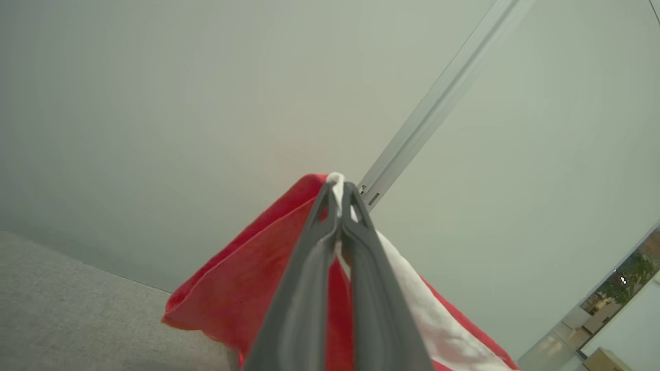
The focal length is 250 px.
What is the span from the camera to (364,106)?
1.540 feet

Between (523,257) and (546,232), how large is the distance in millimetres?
97

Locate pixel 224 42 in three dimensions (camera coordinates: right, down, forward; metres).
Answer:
(-0.164, -0.210, 0.385)

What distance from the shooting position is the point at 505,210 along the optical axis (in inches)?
25.45

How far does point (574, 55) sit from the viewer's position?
530 mm

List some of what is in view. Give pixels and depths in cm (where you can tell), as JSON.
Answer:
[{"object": "metal rail", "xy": [438, 103], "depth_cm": 49.9}, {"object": "wall", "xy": [154, 103], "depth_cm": 39.7}, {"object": "red garment", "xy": [247, 288]}]

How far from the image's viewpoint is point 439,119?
514 mm

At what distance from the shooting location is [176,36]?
37.0cm

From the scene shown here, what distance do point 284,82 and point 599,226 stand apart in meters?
1.042

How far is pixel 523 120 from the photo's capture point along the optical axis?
1.839ft

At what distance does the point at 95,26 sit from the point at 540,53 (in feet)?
2.631

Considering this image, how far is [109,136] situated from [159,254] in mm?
242

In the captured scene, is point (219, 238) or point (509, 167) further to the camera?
point (509, 167)

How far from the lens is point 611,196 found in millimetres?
718

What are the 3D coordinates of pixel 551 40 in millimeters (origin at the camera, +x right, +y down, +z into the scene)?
(467, -287, 507)

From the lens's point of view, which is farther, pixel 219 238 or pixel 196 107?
pixel 219 238

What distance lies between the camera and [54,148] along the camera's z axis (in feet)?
1.278

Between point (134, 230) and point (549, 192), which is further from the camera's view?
point (549, 192)
